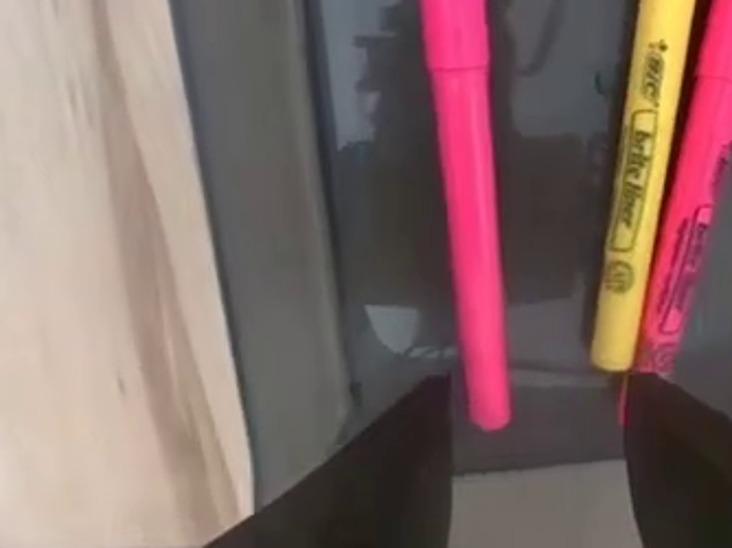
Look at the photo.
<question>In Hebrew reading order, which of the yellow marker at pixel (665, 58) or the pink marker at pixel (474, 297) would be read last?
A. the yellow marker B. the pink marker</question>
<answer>B</answer>
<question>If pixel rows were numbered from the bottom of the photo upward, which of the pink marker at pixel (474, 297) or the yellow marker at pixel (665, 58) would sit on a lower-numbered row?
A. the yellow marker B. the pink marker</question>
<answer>B</answer>
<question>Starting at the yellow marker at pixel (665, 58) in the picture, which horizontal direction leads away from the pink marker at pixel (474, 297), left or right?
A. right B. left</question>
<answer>A</answer>
